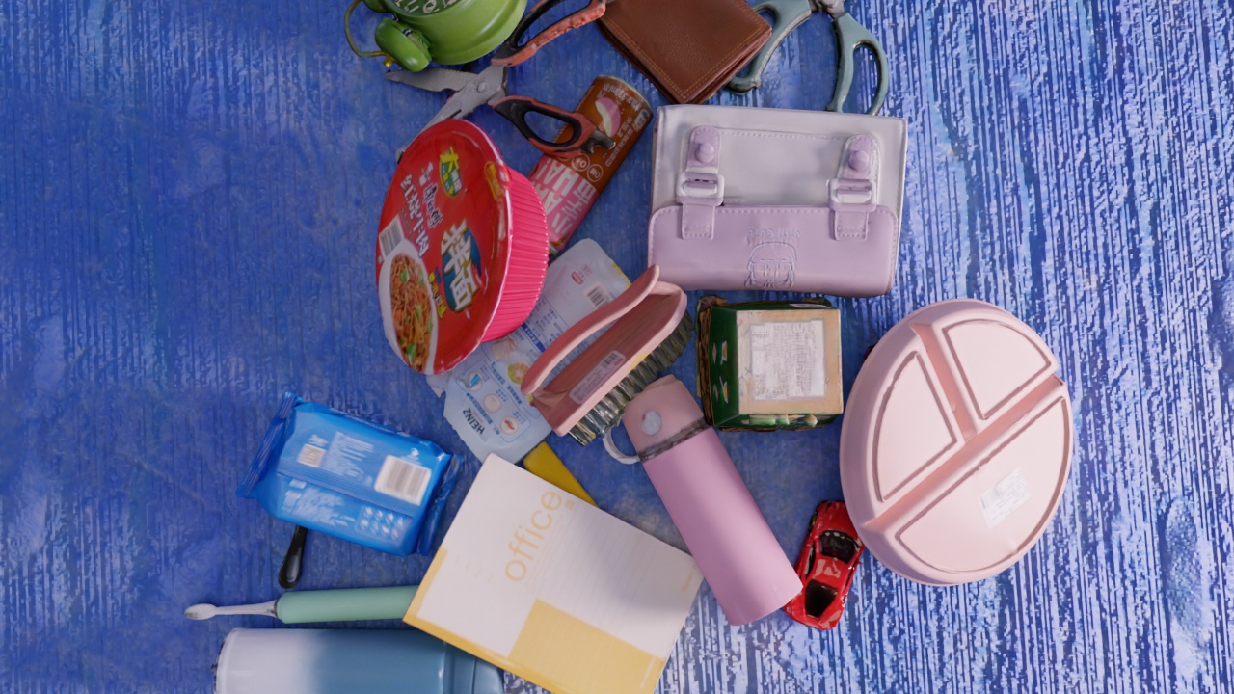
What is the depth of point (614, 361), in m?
0.650
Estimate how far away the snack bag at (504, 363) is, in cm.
72.9
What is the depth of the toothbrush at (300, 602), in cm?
72.4
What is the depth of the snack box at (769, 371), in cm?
69.6
